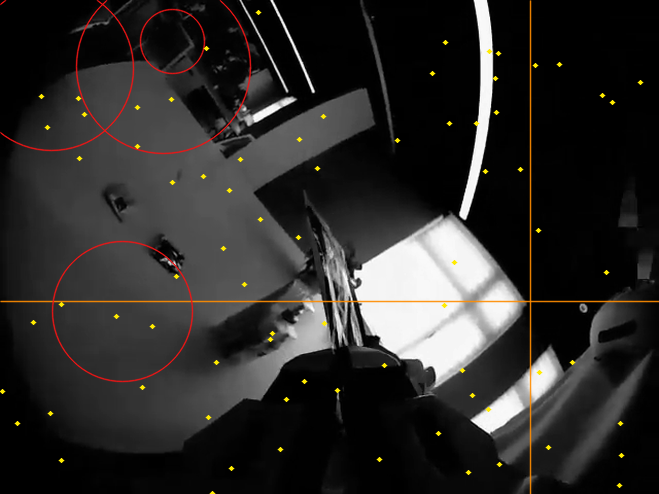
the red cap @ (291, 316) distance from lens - 0.37 m.
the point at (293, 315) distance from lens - 0.37 m.
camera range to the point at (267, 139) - 2.56 m.
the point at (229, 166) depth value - 1.01 m.
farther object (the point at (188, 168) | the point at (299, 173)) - The point at (299, 173).
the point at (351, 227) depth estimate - 3.09 m.
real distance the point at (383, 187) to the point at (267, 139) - 1.88 m.
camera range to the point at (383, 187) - 3.28 m.
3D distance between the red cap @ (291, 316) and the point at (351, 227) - 2.77 m.
